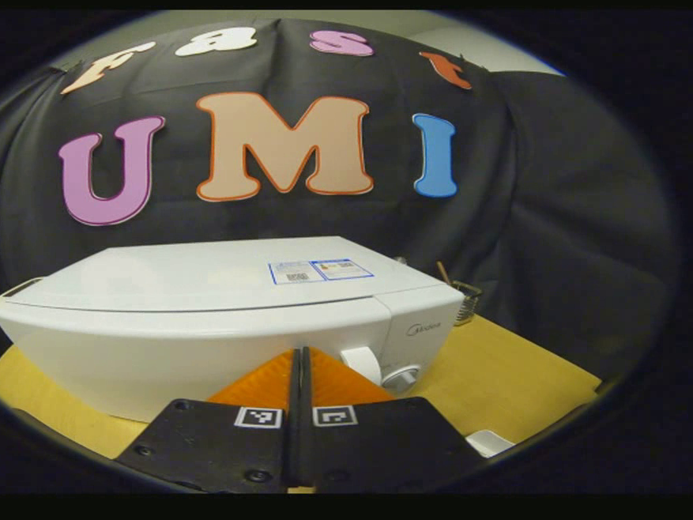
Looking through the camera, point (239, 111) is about 37 centimetres away.
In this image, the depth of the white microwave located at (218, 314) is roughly 14 centimetres.
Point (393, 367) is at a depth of 20 centimetres.
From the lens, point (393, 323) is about 17 centimetres away.
